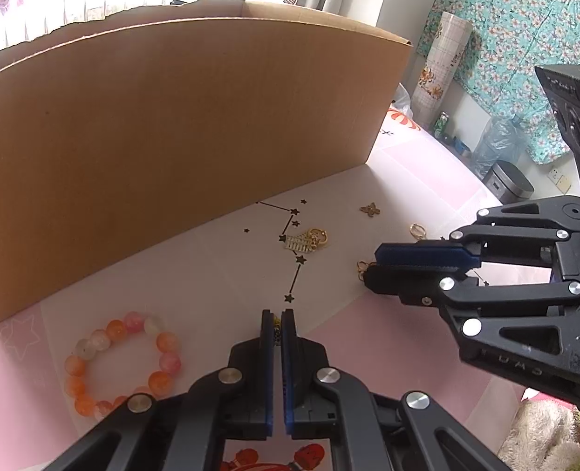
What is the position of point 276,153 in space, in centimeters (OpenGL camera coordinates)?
(-0.7, 4.8, -16.5)

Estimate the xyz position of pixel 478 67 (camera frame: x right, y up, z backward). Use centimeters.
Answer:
(118.7, 106.0, -126.7)

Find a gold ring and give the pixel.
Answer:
(416, 230)

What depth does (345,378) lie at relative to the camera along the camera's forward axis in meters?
0.08

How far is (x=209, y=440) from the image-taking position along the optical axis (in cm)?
5.4

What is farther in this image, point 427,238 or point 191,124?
point 427,238

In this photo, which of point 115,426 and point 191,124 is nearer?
point 115,426

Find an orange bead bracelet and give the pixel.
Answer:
[123, 362]

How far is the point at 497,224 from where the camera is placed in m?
0.13

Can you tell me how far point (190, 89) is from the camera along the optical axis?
0.10m

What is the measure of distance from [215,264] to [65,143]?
0.329 ft

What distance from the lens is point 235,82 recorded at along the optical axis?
109mm

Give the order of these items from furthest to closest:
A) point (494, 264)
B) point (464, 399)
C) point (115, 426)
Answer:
point (494, 264)
point (464, 399)
point (115, 426)

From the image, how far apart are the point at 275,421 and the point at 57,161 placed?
0.14 meters

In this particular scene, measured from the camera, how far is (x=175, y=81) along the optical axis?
9.1 cm

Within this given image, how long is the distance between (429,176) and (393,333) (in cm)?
19.1

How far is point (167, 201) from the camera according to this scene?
13.5cm

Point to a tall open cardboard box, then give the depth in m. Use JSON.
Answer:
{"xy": [141, 148], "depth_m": 0.103}

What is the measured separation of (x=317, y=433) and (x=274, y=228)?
0.13m

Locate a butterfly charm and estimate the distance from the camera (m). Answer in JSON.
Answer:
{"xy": [370, 209], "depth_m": 0.209}

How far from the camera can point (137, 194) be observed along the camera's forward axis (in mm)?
118
